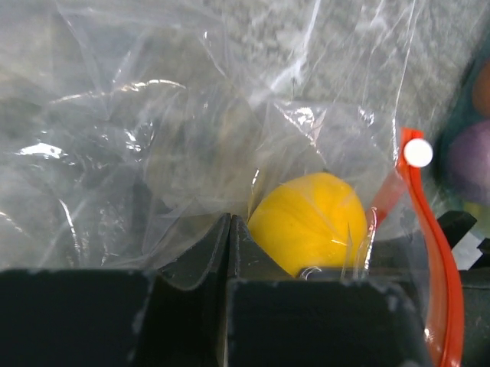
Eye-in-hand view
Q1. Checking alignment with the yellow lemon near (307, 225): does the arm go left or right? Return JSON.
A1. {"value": "right"}

